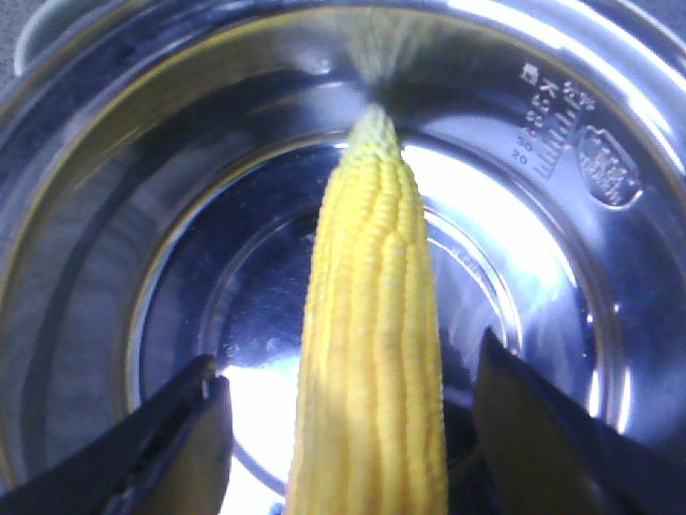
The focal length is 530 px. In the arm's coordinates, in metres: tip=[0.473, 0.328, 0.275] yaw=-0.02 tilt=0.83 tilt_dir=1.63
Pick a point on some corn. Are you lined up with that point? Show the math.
Corn: at (370, 435)
Where the gripper would land if lowered straight down: (361, 409)
Error right in the image ≈ 0.002 m
Error up in the image ≈ -0.006 m
Image right, in the arm's axes = (cos(yaw), sin(yaw)) = (cos(-0.02), sin(-0.02)) = (1.000, -0.020)
Image up, in the arm's axes = (-sin(yaw), cos(yaw)) = (0.020, 1.000)
Move = error right × image right + error up × image up = 0.002 × (1.000, -0.020) + (-0.006) × (0.020, 1.000) = (0.002, -0.006) m
Goal = tip + move = (0.473, 0.328) + (0.002, -0.006) = (0.475, 0.322) m
Length of the move = √(0.002² + (-0.006)²) = 0.006 m
Lined up (within 0.02 m)? 0.006 < 0.02, so yes
